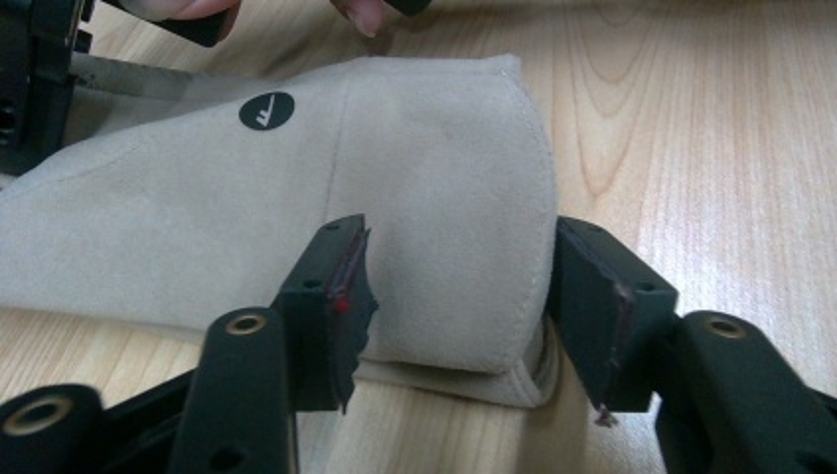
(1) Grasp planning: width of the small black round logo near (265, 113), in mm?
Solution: 13 millimeters
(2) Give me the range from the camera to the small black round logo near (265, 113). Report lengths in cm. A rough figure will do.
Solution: 10 centimeters
